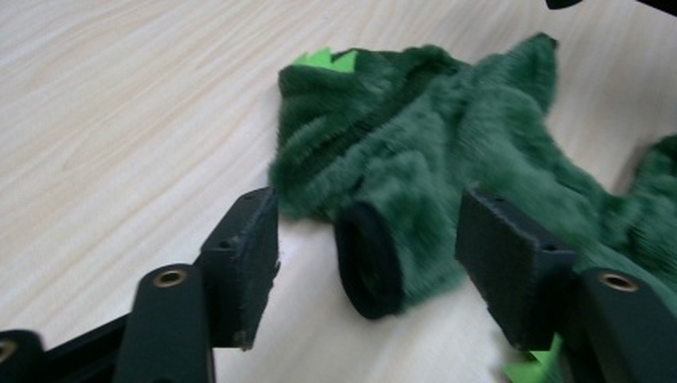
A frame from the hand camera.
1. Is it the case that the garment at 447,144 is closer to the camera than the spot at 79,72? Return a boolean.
true
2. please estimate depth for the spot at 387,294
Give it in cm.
The spot at 387,294 is at a depth of 13.9 cm.
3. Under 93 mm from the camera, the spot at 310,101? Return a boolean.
false
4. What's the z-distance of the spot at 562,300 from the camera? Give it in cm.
From the lens, the spot at 562,300 is about 7.1 cm away.
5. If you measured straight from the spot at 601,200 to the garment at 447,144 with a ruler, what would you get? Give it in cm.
The distance from the spot at 601,200 to the garment at 447,144 is 8.3 cm.
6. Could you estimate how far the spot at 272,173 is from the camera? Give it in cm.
The spot at 272,173 appears at a camera distance of 17.9 cm.
